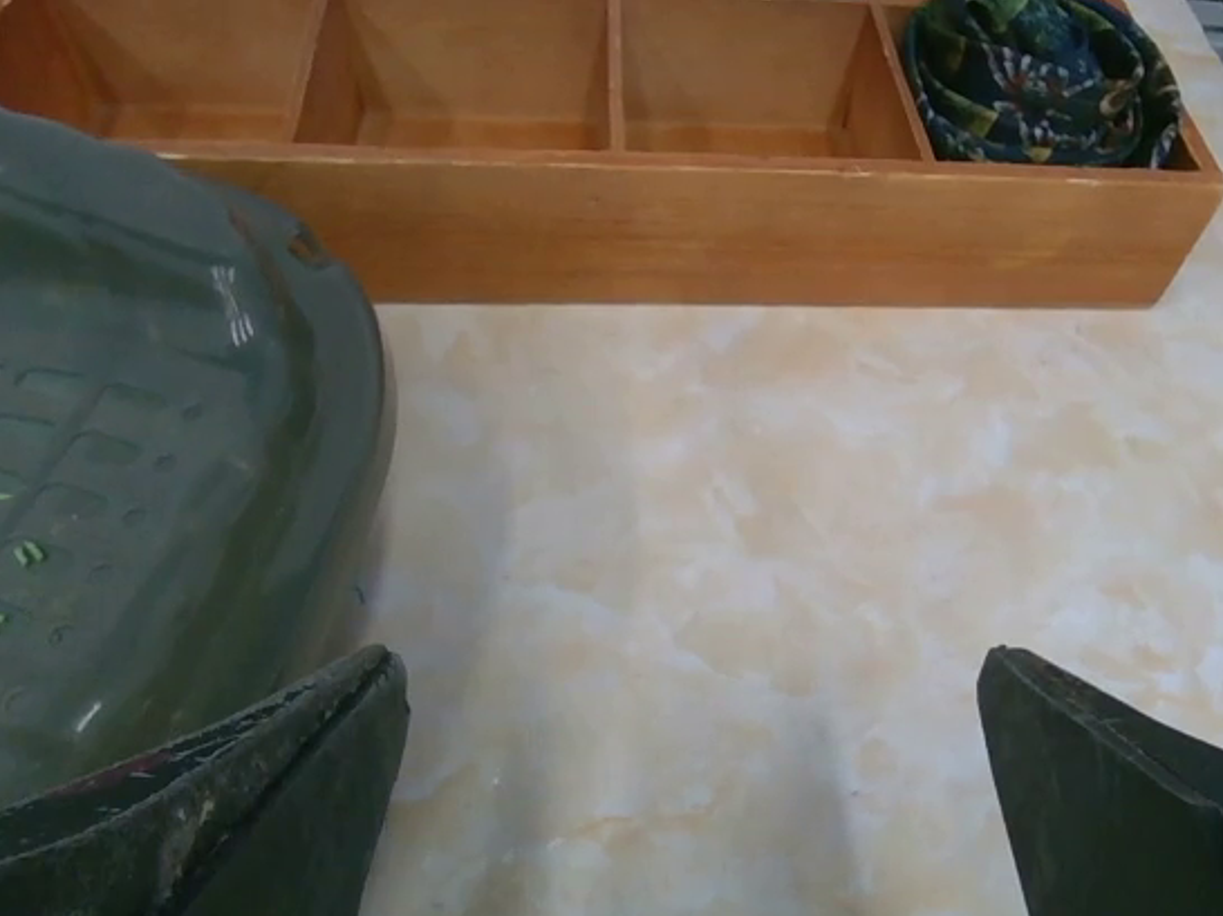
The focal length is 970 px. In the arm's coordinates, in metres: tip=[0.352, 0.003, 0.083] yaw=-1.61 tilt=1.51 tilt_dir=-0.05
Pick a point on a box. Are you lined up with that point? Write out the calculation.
Box: pixel (426, 155)
Spot straight below the gripper: (677, 829)
Gap right in the picture ≈ -0.071 m
Gap up in the picture ≈ 0.151 m
Picture right, in the arm's axes = (cos(yaw), sin(yaw)) = (cos(-1.61), sin(-1.61)) = (-0.039, -0.999)
Picture up, in the arm's axes = (-sin(yaw), cos(yaw)) = (0.999, -0.039)
Move = gap right × picture right + gap up × picture up = -0.071 × (-0.039, -0.999) + 0.151 × (0.999, -0.039) = (0.154, 0.065) m
Target = tip + move = (0.352, 0.003) + (0.154, 0.065) = (0.506, 0.068) m
Distance to move = √(0.154² + 0.065²) = 0.167 m
Lined up (within 0.02 m)? 0.167 ≥ 0.02, so no
